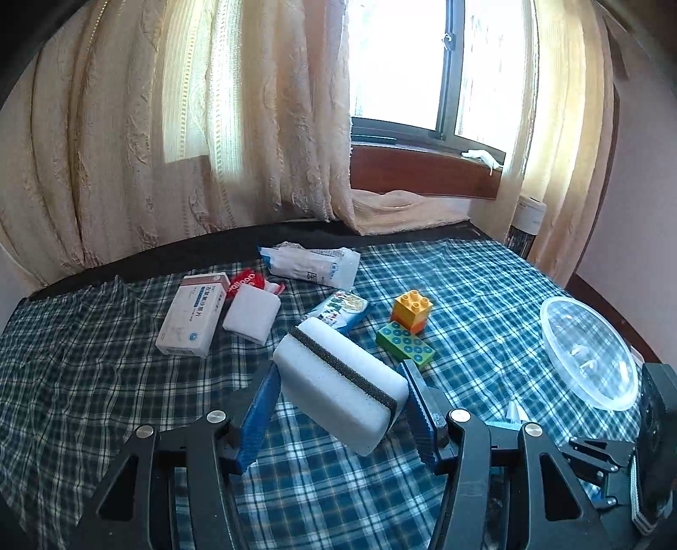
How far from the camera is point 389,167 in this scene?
508mm

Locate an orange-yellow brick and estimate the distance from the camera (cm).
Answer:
(411, 311), 26.9 cm

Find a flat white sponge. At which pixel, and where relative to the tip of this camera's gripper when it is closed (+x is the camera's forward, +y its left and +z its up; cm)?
(253, 311), offset (12.2, 8.7, 2.0)

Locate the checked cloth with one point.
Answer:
(106, 381)

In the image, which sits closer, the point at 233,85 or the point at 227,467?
the point at 227,467

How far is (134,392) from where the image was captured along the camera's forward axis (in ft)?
0.63

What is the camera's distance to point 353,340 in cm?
28.1

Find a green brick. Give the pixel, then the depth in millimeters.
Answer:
(405, 349), 257 millimeters

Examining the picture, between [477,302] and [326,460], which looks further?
[477,302]

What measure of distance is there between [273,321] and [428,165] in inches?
20.26

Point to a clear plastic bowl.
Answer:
(588, 351)

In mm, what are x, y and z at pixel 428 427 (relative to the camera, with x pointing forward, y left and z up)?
(75, -29, -43)

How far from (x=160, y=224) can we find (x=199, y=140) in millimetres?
168

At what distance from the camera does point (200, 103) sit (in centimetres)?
29.0

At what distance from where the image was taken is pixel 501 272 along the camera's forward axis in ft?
1.41

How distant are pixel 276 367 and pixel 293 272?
0.809ft

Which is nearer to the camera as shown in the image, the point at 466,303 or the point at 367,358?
the point at 367,358

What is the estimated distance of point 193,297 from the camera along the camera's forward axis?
0.26m

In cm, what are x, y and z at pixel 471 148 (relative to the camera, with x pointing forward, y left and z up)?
(67.5, -43.2, 49.0)

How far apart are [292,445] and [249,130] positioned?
15.32 inches

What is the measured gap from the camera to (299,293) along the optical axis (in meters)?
0.34

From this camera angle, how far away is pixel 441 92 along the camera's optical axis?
56.8 centimetres

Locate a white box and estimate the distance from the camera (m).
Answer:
[188,320], 0.243 m
